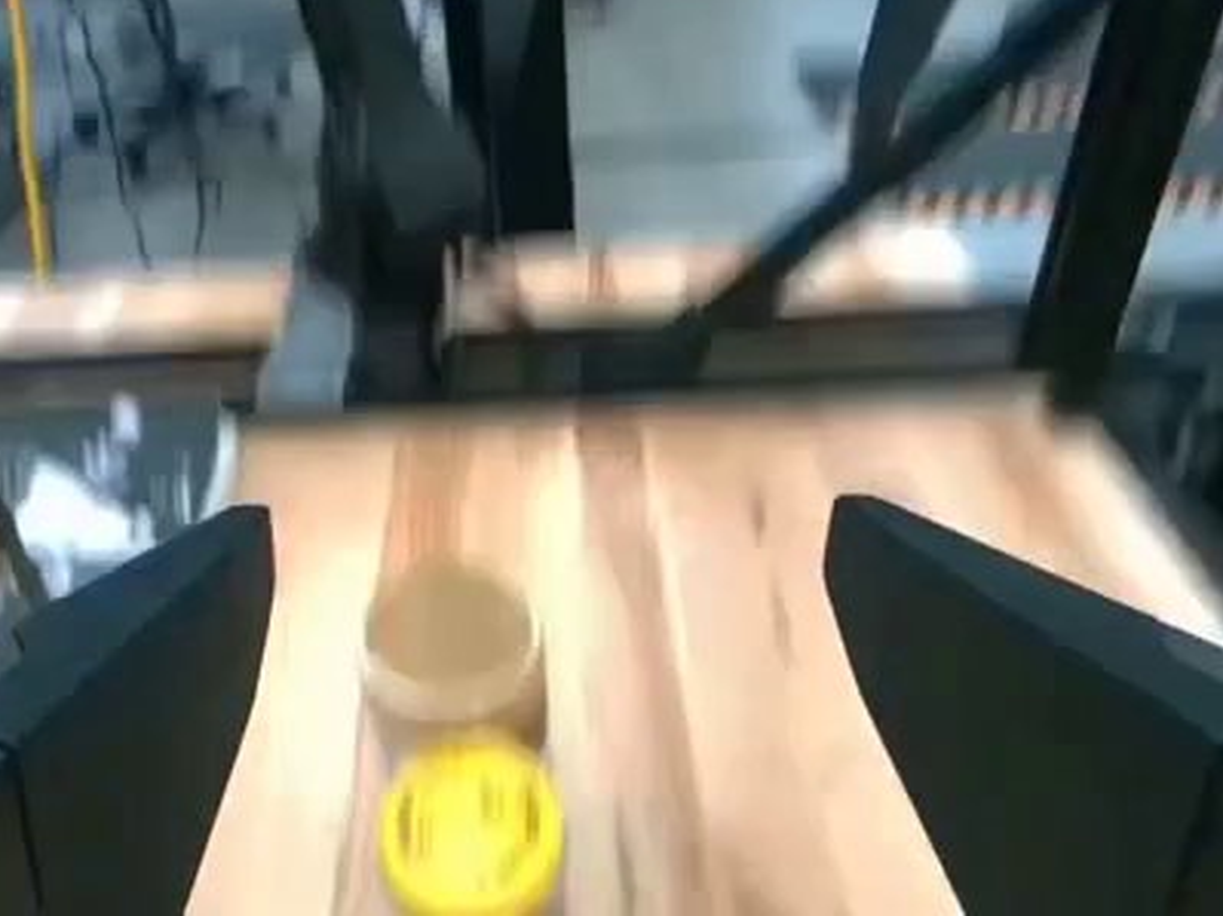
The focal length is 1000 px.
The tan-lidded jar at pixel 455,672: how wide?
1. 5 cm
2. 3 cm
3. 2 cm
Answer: 1.
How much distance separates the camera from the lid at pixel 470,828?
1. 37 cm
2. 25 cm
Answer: 2.
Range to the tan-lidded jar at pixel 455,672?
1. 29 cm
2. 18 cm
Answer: 1.
